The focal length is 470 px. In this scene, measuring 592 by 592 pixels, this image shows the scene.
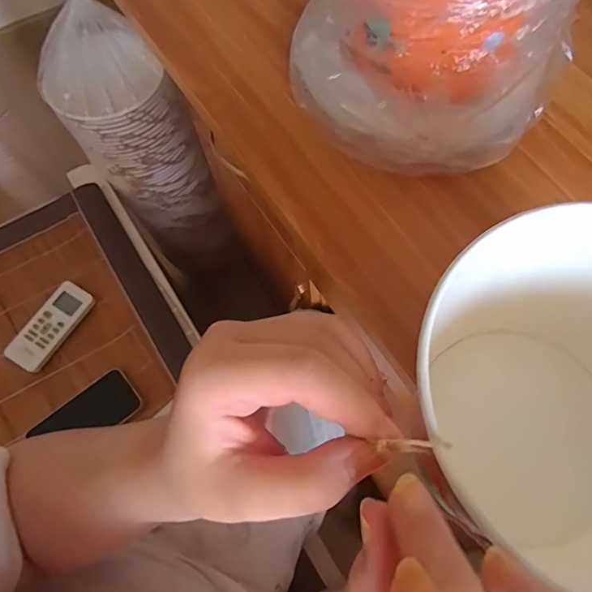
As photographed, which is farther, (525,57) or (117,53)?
(117,53)

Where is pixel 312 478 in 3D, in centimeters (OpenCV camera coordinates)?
(0.6, 6.4, 16.5)

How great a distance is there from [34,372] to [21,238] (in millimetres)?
225

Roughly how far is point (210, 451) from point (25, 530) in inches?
8.98

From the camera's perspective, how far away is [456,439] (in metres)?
0.30

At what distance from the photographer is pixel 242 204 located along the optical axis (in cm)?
85.4

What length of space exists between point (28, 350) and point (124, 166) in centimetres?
30.0

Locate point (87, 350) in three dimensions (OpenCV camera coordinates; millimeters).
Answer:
(-297, 79, 699)

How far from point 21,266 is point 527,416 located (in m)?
0.74

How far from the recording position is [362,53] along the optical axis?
358 mm

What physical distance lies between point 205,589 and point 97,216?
652mm

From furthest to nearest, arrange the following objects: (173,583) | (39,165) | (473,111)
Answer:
(39,165)
(173,583)
(473,111)

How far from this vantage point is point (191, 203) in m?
0.87

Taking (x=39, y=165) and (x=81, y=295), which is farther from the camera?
(x=39, y=165)

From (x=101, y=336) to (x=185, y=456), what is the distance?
22.15 inches

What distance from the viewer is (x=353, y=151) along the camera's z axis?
391 mm

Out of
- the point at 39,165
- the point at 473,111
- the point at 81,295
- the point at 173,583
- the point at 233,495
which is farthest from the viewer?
the point at 39,165

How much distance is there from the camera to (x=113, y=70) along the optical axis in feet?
2.13

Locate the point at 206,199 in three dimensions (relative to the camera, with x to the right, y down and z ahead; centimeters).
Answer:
(-16.1, -17.7, 87.4)

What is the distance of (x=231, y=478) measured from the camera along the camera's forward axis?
0.585 feet

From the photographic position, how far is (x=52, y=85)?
650 mm

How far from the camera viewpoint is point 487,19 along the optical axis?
285mm

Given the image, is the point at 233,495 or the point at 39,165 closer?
the point at 233,495
